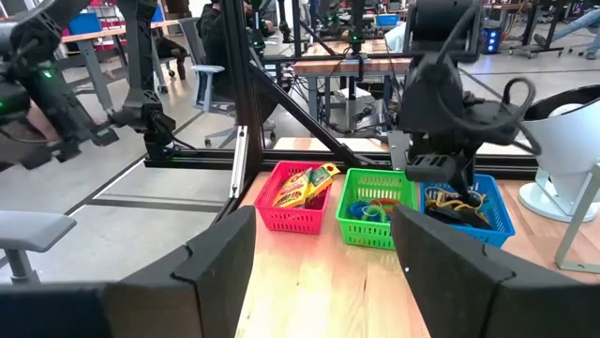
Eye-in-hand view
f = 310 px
<question>After flipping this image so top swaps with bottom, is the blue basket seen at (494, 236) on the left or right?
1. left 2. right</question>
<answer>2. right</answer>
<question>In standard image coordinates, is the x value of the blue basket seen at (494, 236) greater than half the image width?
1. no 2. yes</question>
<answer>2. yes</answer>
